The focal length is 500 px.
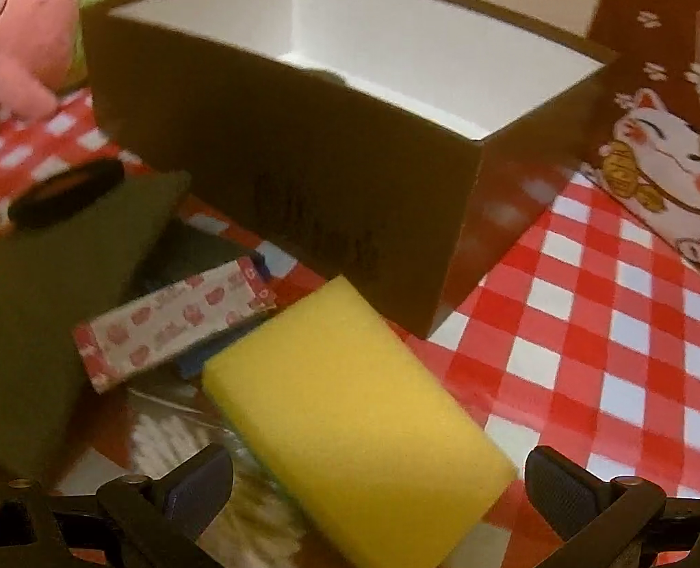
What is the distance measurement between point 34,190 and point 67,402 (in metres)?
0.185

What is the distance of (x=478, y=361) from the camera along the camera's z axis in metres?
0.263

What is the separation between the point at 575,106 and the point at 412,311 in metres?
0.162

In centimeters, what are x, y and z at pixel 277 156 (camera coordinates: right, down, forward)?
(-3.8, -6.7, 26.4)

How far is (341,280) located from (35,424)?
149 millimetres

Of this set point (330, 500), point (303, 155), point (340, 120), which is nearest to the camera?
point (330, 500)

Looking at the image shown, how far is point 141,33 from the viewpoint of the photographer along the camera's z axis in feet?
0.919

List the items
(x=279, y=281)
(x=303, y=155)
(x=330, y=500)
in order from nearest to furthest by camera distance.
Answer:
(x=330, y=500)
(x=303, y=155)
(x=279, y=281)

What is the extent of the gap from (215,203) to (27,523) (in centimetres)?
28.2

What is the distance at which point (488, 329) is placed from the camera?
279 millimetres

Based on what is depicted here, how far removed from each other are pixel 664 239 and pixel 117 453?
40.6 cm

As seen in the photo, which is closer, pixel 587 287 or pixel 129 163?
pixel 587 287

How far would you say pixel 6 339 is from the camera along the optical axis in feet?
0.685

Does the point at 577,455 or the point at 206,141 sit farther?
the point at 206,141

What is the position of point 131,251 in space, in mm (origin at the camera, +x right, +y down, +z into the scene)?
(-107, -17, 235)

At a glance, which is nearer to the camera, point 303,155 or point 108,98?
point 303,155

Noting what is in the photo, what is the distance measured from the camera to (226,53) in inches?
9.54

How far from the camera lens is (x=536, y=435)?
0.233 meters

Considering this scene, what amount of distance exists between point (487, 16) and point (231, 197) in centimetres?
26.3

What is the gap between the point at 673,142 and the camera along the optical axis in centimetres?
31.9

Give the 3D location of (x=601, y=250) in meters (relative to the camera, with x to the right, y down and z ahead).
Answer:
(0.181, -0.027, 0.339)

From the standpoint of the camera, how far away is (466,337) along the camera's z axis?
0.897 ft

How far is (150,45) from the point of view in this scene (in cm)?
28.1
